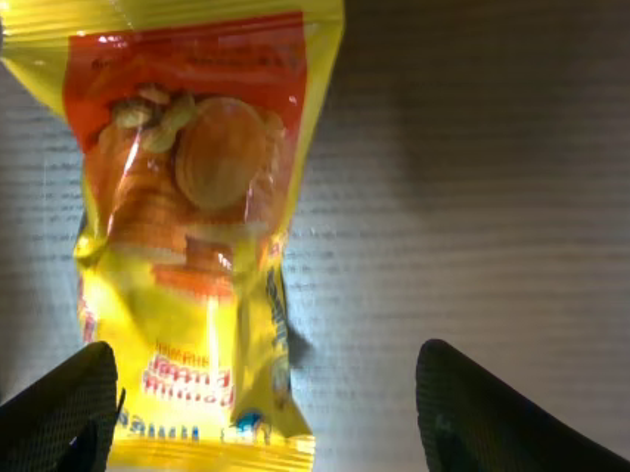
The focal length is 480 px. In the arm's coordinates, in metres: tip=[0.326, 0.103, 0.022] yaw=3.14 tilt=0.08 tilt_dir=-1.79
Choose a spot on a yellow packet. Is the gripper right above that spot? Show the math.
Yellow packet: at (179, 61)
Going straight down, the gripper lands at: (259, 346)
Error right in the image ≈ -0.015 m
Error up in the image ≈ 0.060 m
Image right, in the arm's axes = (cos(yaw), sin(yaw)) = (cos(3.14), sin(3.14)) = (-1.000, 0.002)
Image up, in the arm's axes = (-sin(yaw), cos(yaw)) = (-0.002, -1.000)
Move = error right · image right + error up · image up = -0.015 · (-1.000, 0.002) + 0.060 · (-0.002, -1.000) = (0.015, -0.060) m
New position = tip + move = (0.326, 0.103) + (0.015, -0.060) = (0.341, 0.043) m
Length of the move = √(0.015² + (-0.060)²) = 0.062 m
Lined up (within 0.02 m)? 0.062 ≥ 0.02, so no
